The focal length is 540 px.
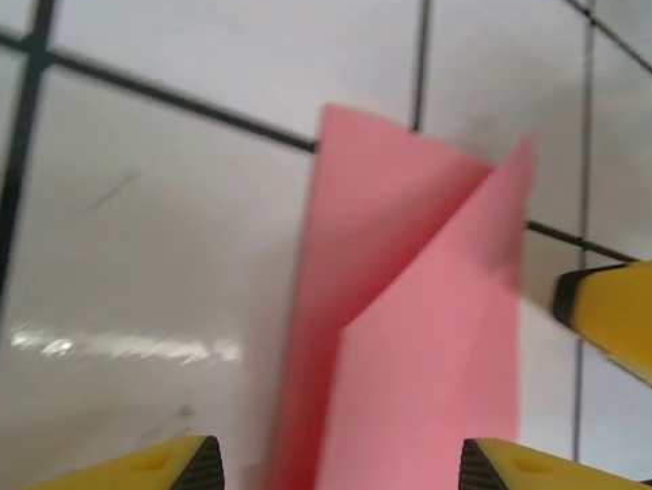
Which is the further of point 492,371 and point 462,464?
point 492,371

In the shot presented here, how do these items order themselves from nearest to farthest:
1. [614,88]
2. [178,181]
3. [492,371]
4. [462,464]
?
[462,464] → [178,181] → [492,371] → [614,88]

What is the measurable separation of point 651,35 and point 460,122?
0.560 ft

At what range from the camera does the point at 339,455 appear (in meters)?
0.13

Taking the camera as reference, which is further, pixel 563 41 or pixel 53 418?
pixel 563 41

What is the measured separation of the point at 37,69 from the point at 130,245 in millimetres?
36

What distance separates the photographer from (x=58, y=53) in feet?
0.34

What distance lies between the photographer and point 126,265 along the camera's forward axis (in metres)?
0.11

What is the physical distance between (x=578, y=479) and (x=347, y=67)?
0.374ft

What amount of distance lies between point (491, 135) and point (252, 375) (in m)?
0.12

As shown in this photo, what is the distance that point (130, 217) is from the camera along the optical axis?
4.30 inches

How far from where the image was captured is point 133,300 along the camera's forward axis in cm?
10.8

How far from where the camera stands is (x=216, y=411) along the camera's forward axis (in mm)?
117

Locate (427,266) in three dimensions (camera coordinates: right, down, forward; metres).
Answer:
(0.028, 0.006, 0.149)

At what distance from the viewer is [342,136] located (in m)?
0.14

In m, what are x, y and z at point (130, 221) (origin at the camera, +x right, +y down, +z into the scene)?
(-0.039, -0.005, 0.109)

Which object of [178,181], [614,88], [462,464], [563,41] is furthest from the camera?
[614,88]

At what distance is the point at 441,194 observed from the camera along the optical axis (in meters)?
0.17

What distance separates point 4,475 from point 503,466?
8.4cm

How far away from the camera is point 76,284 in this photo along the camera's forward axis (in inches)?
4.01

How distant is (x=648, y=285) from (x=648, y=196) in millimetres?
167

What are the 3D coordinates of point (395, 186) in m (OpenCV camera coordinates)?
(0.020, -0.017, 0.154)

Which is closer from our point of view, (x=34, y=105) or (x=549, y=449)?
(x=34, y=105)
